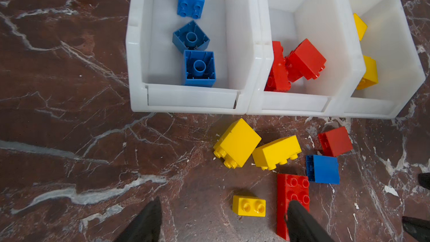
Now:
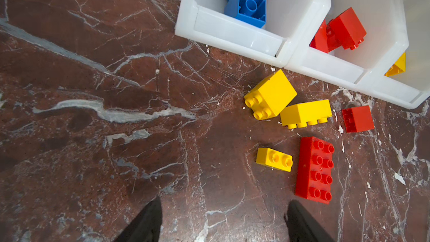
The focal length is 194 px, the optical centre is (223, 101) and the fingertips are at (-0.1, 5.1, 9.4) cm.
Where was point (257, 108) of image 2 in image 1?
[225, 158]
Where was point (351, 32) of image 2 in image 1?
[308, 64]
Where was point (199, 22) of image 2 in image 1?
[151, 98]
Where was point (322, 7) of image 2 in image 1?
[265, 60]
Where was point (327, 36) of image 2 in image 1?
[287, 69]
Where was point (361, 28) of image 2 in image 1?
[320, 56]
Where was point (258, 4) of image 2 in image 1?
[206, 63]
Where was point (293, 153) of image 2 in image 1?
[269, 192]
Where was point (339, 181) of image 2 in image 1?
[323, 209]
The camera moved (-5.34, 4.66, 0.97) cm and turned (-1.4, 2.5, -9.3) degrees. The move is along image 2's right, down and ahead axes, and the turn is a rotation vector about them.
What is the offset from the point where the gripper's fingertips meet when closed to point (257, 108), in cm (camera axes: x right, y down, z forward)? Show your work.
Match in image 1: (225, 158)
Lens distortion: small
Corrected for the turn = (225, 158) rotated by (1.4, -2.5, 9.3) degrees = (208, 152)
Parallax in x = 208 - 257 = -49 px
Pixels from centre = 208 - 223 = -15 px
Depth = (focal length * move right - pixels from centre * move ahead) / parallax = (194 * (-5.34) - (-15) * 0.97) / (-49) = (-1035.96 - (-14.55)) / (-49) = -1021.41 / (-49) = 20.8 cm
Right of the camera = (x - centre x) * depth / focal length = (257 - 223) * 20.8 / 194 = 3.6 cm
Down from the camera = (y - centre y) * depth / focal length = (108 - 101) * 20.8 / 194 = 0.8 cm
From the fingertips = (right, down, depth) - fingertips = (3.6, 0.8, 20.8) - (-0.1, 5.1, 9.4) = (3.7, -4.3, 11.4) cm
Between the fingers? no
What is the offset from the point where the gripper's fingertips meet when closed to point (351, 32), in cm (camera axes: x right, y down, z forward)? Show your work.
Match in image 1: (308, 64)
Lens distortion: small
Corrected for the turn = (308, 64) rotated by (1.4, -2.5, 9.3) degrees = (304, 73)
Parallax in x = 304 - 351 = -47 px
Pixels from centre = 304 - 223 = 81 px
Depth = (focal length * move right - pixels from centre * move ahead) / parallax = (194 * (-5.34) - 81 * 0.97) / (-47) = (-1035.96 - 78.57) / (-47) = -1114.53 / (-47) = 23.7 cm
Right of the camera ≈ 15.6 cm
Down from the camera ≈ -7.9 cm
From the fingertips = (right, down, depth) - fingertips = (15.6, -7.9, 23.7) - (-0.1, 5.1, 9.4) = (15.7, -13.0, 14.3) cm
Between the fingers? no
